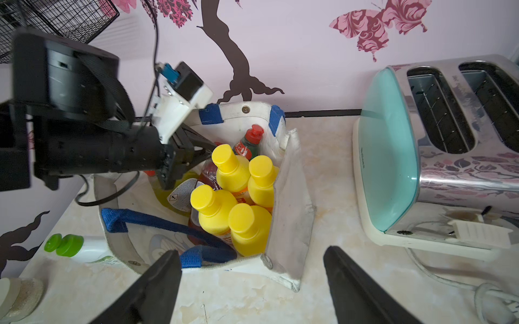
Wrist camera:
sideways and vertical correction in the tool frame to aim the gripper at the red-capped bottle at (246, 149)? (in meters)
left: 0.016 m; down: 0.056 m
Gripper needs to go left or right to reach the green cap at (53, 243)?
left
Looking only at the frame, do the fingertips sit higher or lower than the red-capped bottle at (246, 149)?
lower
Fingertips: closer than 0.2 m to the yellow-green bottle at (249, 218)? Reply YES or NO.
YES
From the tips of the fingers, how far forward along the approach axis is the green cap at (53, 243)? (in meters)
0.129 m
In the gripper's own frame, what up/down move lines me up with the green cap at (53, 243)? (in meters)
down: 0.150 m
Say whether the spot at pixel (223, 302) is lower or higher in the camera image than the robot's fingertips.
lower
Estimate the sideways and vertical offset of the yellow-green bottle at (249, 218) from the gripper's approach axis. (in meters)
left: 0.004 m; down: 0.043 m
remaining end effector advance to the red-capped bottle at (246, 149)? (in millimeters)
252 mm
